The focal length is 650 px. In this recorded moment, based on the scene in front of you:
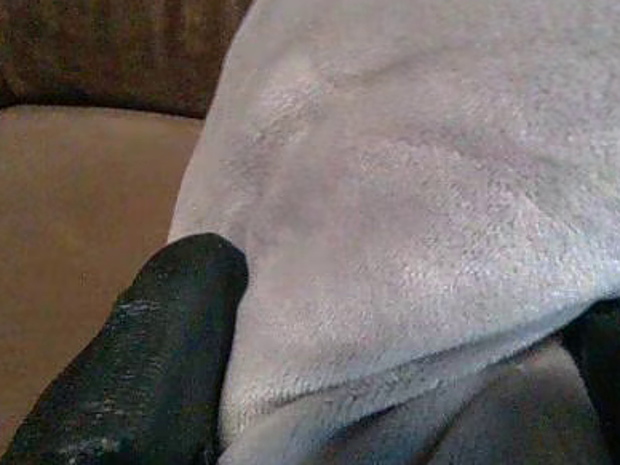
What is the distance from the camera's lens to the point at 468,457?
7.5 centimetres

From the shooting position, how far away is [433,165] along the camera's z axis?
0.072m

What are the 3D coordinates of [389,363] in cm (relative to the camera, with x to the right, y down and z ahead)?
(0.9, 1.5, 7.4)

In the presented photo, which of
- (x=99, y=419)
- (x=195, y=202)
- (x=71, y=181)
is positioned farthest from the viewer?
(x=71, y=181)

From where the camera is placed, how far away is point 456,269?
69mm

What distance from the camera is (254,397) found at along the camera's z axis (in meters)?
0.080

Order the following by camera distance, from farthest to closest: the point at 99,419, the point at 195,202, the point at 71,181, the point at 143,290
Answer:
the point at 71,181, the point at 195,202, the point at 143,290, the point at 99,419

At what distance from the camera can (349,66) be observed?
0.091 m

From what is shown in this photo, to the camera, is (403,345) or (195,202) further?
(195,202)

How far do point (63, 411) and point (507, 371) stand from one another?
2.02 inches

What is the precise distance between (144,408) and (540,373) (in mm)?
49

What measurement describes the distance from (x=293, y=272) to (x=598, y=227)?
0.038 m

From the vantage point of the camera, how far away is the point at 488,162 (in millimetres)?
69

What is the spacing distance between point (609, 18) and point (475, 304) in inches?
1.26

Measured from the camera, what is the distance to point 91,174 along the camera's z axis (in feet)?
1.796

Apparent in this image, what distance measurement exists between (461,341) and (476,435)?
0.013 m

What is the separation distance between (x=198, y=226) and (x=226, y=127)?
0.019 meters

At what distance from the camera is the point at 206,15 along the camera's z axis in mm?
543

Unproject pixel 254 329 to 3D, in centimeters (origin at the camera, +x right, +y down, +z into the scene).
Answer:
(-0.7, 1.3, 8.6)

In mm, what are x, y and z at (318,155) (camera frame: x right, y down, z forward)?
(1, -10, 89)

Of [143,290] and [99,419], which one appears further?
[143,290]

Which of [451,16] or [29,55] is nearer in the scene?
[451,16]

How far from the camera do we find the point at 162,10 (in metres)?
0.538
